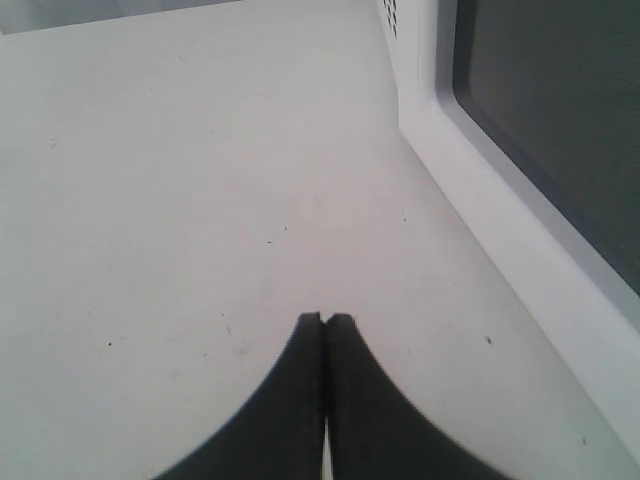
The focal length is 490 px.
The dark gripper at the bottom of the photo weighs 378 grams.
<question>distance from camera to point 499,259?</question>
<answer>around 0.261m</answer>
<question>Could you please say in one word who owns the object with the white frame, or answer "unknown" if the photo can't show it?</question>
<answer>Unknown</answer>
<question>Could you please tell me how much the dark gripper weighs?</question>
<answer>378 grams</answer>
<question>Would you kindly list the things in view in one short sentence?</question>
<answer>There is a pale, speckled surface, a white-framed object with a dark grey panel, and a dark gripper at the bottom edge.</answer>
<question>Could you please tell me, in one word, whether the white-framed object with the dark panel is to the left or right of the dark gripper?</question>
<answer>Right</answer>
<question>What's the spatial distance between the table at 151,200 and point 149,112?</question>
<answer>around 0.131m</answer>
<question>What distance separates the table at 151,200 from the camera?</question>
<answer>around 0.339m</answer>
